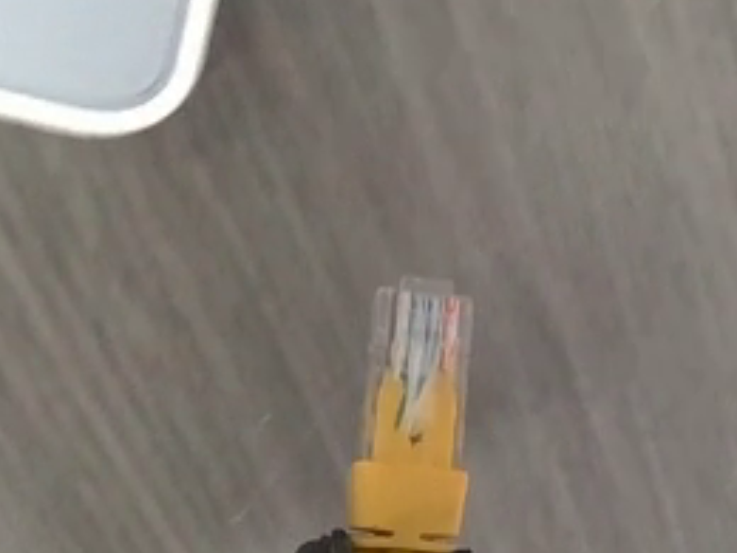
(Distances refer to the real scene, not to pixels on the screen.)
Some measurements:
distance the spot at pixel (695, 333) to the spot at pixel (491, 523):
2 inches
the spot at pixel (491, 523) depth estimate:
7 inches
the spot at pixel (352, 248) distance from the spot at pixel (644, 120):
2 inches
